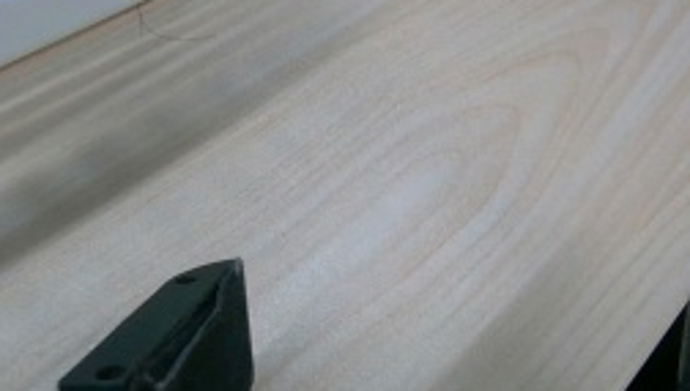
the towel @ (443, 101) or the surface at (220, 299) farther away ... not in frame
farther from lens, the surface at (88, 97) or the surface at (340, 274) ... the surface at (88, 97)
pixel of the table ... (417, 154)
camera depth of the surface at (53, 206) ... 12.9 centimeters
